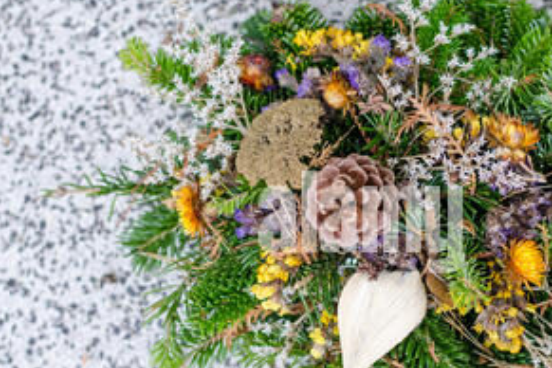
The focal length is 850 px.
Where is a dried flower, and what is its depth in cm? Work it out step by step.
Location: (511, 137)
Endpoints: (484, 120), (530, 148)
Apparent size = √((530 - 484)² + (148 - 120)²) = 54 px
Actual size ≈ 3.0 cm
Depth = focal length · actual size / apparent size = 850 · 3.0 / 54 = 47.2 cm
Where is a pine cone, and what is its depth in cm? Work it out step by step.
Location: (351, 202)
Endpoints: (321, 239), (382, 167)
Apparent size = √((382 - 321)² + (239 - 167)²) = 94 px
Actual size ≈ 5.1 cm
Depth = focal length · actual size / apparent size = 850 · 5.1 / 94 = 46.1 cm
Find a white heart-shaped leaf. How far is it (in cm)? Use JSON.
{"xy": [376, 317], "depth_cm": 48.0}
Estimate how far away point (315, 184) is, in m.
0.460
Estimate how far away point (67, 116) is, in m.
0.692
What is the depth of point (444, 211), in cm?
50.4
